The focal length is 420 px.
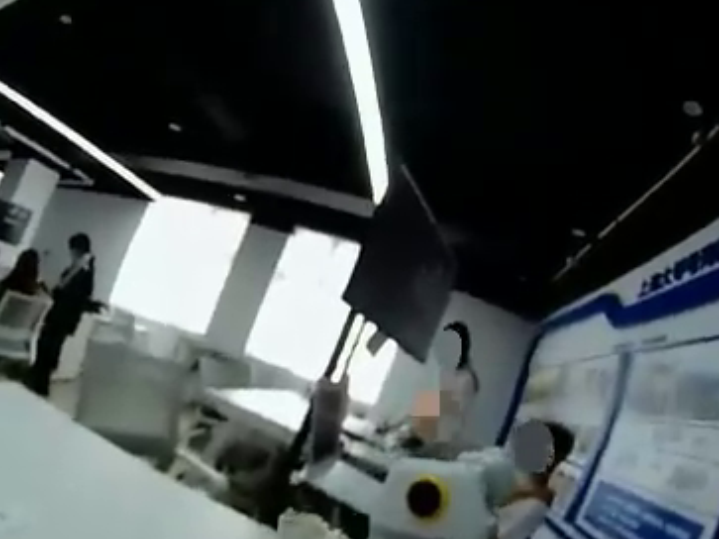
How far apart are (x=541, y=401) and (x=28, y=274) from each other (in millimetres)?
4221

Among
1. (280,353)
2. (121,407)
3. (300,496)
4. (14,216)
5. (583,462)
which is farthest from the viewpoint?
(280,353)

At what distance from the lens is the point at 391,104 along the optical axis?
2.67 metres

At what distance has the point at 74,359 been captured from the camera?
369.3 centimetres

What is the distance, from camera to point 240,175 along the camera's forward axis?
4431 millimetres

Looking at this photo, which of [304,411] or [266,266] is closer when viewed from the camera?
[304,411]

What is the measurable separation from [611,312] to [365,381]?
250.0 cm

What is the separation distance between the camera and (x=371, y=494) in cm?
96.4

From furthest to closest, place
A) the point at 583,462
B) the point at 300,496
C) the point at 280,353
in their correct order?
the point at 280,353 → the point at 583,462 → the point at 300,496

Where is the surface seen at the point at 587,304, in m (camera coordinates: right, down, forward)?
(1.939, 0.185, 3.179)

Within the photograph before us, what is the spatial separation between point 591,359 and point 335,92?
8.476ft

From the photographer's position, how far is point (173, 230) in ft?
16.45

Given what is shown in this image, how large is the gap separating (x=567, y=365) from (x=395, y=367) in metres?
1.77

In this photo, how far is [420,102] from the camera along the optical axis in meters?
2.56

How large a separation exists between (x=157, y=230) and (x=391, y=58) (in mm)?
3994

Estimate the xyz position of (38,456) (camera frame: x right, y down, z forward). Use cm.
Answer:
(-61.7, 33.8, 57.4)

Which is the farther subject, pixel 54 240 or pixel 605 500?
pixel 54 240

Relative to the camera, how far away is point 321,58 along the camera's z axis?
2454 millimetres

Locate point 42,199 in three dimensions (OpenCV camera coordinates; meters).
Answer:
(-4.337, -1.268, 4.668)

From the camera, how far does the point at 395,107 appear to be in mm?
2697

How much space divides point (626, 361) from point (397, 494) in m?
2.52

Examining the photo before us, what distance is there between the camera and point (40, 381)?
2606 millimetres

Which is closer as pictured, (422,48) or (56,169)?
(422,48)
